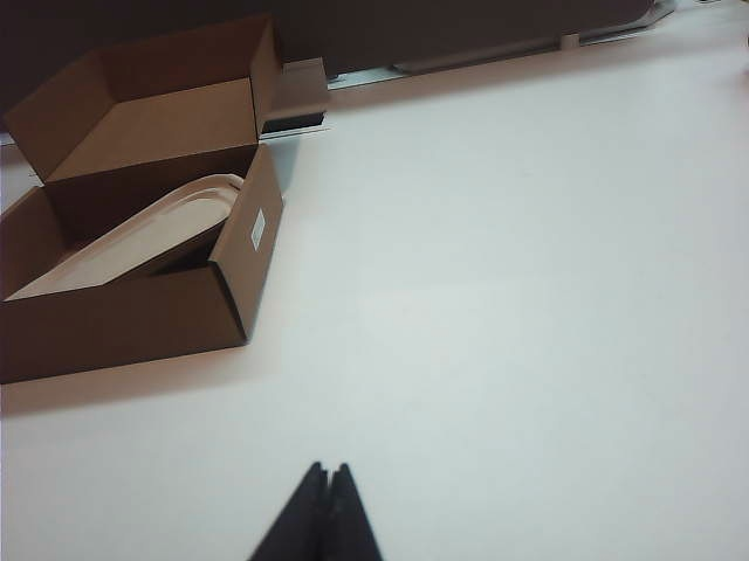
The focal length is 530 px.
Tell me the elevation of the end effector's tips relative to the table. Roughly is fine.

around 13 cm

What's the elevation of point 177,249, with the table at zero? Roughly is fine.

around 4 cm

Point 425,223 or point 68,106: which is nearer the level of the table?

point 425,223

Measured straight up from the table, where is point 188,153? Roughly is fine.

around 6 cm

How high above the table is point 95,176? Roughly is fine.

around 6 cm

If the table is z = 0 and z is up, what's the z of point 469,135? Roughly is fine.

around 0 cm

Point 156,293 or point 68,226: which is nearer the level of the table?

point 68,226

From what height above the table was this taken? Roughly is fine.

around 21 cm

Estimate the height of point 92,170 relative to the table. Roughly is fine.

around 6 cm

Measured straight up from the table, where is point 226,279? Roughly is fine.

around 5 cm

